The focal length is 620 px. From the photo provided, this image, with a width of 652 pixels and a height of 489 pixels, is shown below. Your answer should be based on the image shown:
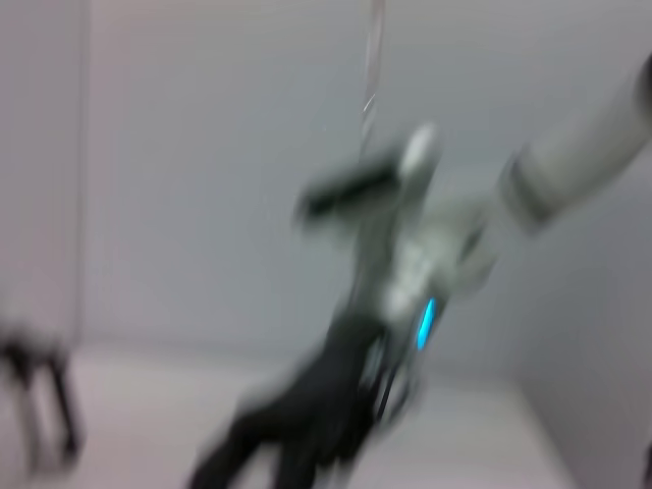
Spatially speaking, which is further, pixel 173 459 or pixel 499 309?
pixel 499 309

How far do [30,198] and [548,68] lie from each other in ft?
2.183

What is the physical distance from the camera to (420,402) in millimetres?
690

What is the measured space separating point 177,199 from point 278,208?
0.143 meters

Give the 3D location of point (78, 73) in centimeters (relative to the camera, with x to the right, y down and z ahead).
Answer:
(-32.8, -23.9, 85.5)

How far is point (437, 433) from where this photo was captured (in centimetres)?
61.6

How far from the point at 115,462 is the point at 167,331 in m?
0.374

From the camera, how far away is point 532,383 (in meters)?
0.847

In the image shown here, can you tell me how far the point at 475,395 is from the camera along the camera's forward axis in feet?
2.364

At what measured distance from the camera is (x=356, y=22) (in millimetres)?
815

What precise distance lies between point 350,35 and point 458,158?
8.50 inches

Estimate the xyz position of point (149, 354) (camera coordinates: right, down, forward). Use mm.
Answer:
(-225, 139, 822)

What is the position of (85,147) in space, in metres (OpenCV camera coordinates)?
(-0.326, -0.141, 0.871)

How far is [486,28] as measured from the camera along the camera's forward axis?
31.66 inches

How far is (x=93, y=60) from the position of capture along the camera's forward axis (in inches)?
33.50

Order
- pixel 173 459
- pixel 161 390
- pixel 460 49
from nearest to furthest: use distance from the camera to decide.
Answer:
pixel 173 459
pixel 161 390
pixel 460 49

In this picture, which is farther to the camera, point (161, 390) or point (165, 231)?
point (165, 231)

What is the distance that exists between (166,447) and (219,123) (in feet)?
1.495

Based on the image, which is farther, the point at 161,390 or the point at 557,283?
the point at 557,283

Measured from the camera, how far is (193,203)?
870mm

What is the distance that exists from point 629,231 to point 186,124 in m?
0.604

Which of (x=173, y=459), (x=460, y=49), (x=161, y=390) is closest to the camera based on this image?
(x=173, y=459)

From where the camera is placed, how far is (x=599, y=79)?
0.802m
